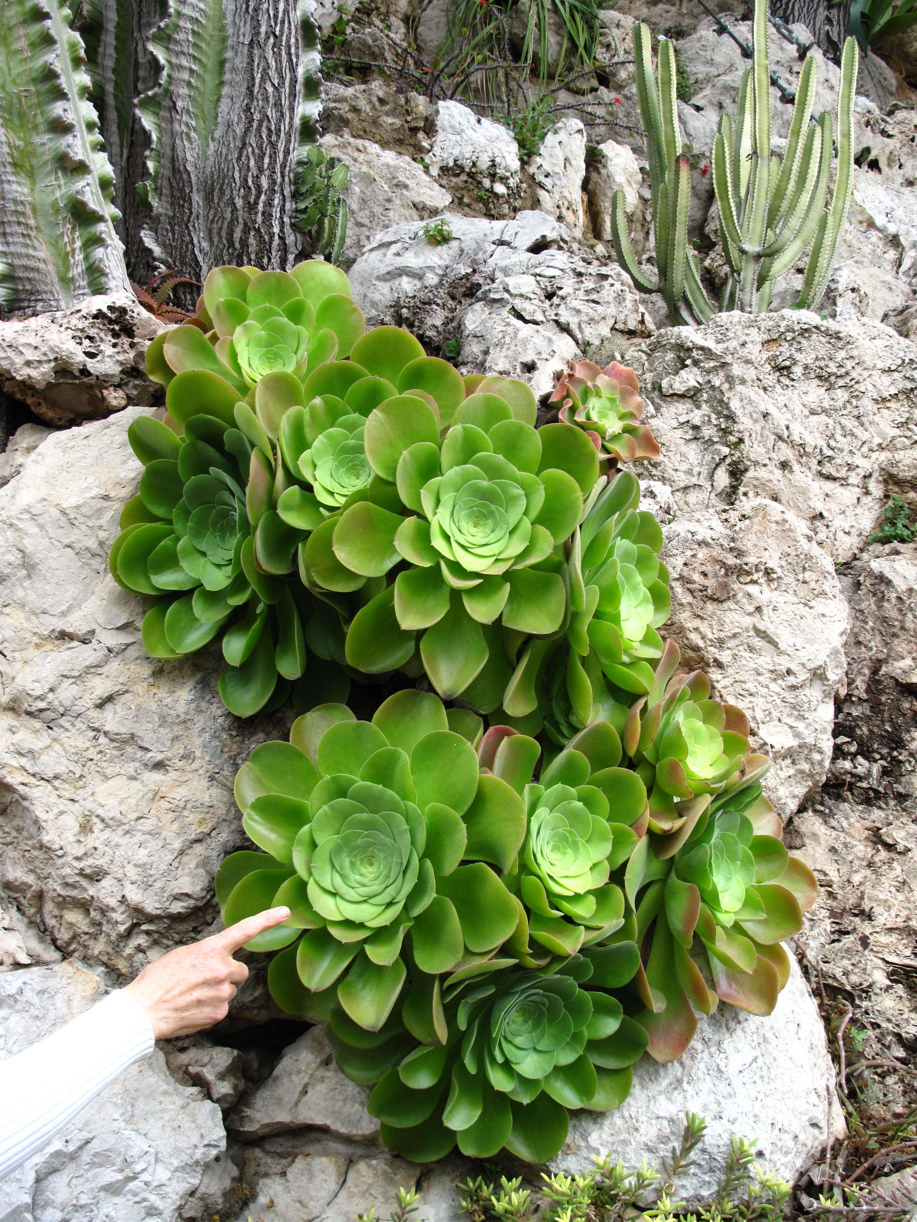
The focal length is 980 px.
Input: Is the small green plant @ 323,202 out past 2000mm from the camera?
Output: No.
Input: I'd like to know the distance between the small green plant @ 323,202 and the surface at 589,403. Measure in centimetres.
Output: Roughly 55.6cm.
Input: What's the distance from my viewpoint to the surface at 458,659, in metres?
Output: Roughly 0.801m.
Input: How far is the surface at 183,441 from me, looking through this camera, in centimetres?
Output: Roughly 88.6cm.
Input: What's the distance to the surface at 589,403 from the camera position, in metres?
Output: Roughly 1.046m.
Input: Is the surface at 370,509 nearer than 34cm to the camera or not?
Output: No.
